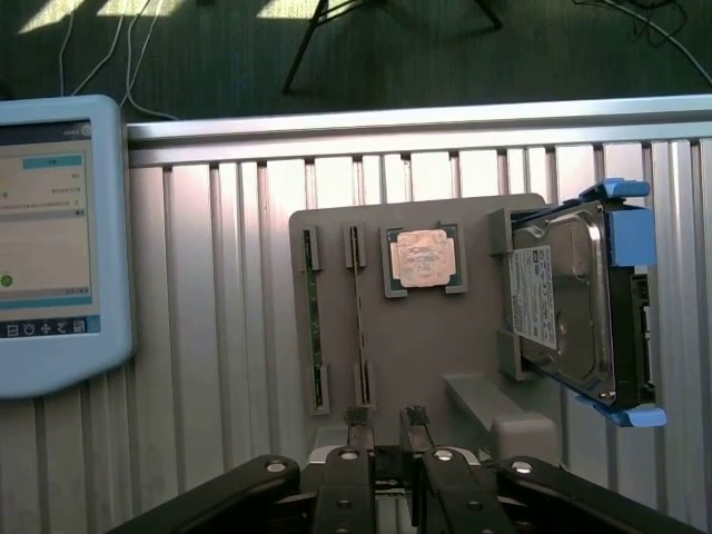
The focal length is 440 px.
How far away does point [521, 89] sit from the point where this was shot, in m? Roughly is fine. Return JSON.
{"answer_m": 1.18}

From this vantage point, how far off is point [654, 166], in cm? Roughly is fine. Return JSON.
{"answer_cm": 36}

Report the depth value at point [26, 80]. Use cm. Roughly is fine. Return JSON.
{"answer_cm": 122}

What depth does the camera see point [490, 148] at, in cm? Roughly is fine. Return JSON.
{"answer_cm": 36}

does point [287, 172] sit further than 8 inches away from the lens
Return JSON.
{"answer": true}

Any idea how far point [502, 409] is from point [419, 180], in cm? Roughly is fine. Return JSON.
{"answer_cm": 19}

